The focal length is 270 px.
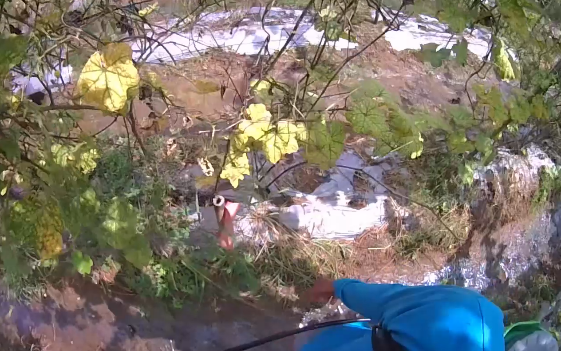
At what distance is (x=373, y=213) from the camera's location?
1303mm

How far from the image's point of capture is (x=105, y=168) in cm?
121.8

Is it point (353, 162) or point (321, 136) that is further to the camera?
point (353, 162)

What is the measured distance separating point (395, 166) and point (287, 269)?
0.782m

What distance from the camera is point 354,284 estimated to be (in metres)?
0.542

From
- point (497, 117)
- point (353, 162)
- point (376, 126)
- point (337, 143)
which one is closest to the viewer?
point (376, 126)

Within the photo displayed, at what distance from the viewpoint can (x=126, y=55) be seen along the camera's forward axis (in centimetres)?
28.0

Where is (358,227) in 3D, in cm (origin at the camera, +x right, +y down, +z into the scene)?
(37.9, 25.9, 128.3)

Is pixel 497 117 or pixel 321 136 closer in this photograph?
pixel 321 136

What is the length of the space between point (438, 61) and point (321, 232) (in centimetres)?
99.8

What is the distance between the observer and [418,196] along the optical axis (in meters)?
1.347

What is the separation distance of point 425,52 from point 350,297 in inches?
20.49

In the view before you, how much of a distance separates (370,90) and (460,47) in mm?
2276

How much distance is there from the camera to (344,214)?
129.7 centimetres

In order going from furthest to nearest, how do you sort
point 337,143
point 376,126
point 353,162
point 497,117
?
point 353,162 → point 497,117 → point 337,143 → point 376,126

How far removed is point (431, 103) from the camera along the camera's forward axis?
72.98 inches

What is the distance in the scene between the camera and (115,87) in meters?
0.290

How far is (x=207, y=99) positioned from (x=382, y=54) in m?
1.401

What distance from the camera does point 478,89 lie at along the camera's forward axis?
62.4 cm

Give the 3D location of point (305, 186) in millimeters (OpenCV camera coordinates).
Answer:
(123, 55, 1343)

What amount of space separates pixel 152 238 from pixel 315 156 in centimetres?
85.0

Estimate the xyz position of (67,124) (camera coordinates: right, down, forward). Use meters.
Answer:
(-0.572, -0.126, 0.557)
